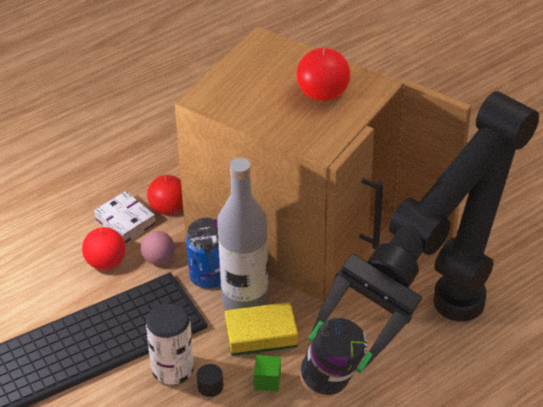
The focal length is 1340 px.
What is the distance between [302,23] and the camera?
2720mm

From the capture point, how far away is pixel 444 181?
1993mm

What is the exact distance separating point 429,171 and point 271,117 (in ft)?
0.999

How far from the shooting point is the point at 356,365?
1853 millimetres

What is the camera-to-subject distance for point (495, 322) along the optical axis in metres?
2.148

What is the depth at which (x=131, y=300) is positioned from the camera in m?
2.173

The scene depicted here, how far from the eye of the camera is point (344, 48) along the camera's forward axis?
8.722 ft

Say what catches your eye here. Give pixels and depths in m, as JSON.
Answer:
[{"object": "jar", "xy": [333, 357], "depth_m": 1.828}, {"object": "keyboard", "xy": [86, 342], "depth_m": 2.107}]

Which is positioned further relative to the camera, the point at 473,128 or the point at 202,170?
the point at 473,128

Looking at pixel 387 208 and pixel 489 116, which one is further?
pixel 387 208

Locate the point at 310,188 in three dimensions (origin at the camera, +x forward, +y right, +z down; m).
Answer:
(2.026, 0.058, -0.022)

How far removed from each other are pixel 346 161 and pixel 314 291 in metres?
0.280

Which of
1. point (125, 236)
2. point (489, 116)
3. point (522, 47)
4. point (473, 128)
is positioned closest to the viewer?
point (489, 116)

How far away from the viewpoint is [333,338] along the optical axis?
6.044 ft

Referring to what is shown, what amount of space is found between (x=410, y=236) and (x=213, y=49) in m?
0.821

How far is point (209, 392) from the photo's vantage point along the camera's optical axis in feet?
6.695

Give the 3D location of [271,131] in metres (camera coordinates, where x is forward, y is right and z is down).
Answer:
(2.039, 0.001, -0.110)

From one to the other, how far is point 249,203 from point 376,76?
0.998 feet
